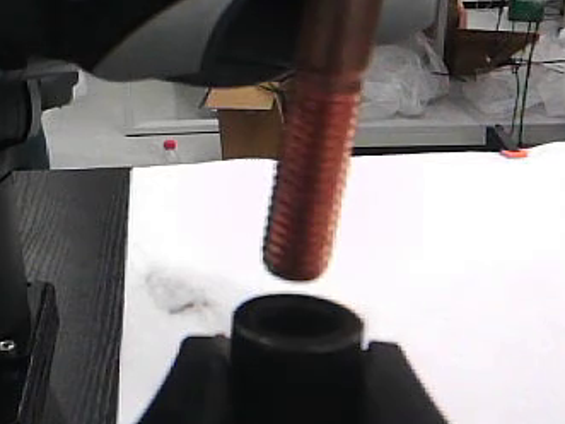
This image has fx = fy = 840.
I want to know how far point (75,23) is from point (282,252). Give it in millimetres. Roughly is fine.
59 mm
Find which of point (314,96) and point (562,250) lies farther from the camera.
point (562,250)
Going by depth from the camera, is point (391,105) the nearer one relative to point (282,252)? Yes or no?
no
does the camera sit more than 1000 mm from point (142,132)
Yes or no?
yes
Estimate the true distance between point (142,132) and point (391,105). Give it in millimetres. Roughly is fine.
1043 mm
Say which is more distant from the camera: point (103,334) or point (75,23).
point (103,334)
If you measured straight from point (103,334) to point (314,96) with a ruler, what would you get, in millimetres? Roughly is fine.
389 mm
